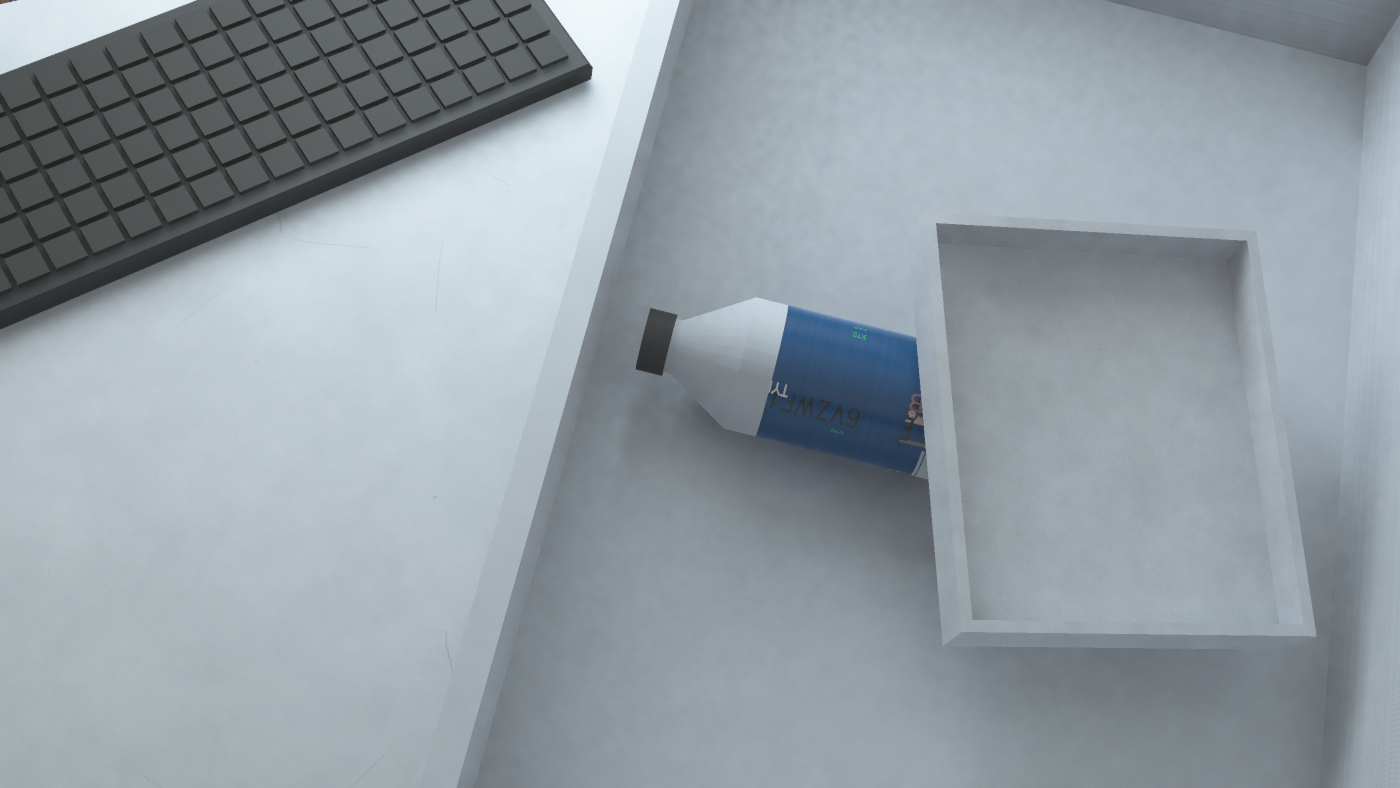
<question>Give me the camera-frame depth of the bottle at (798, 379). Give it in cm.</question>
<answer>98 centimetres.</answer>
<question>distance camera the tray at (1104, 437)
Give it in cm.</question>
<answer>99 centimetres.</answer>
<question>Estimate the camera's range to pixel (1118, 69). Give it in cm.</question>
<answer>118 centimetres.</answer>
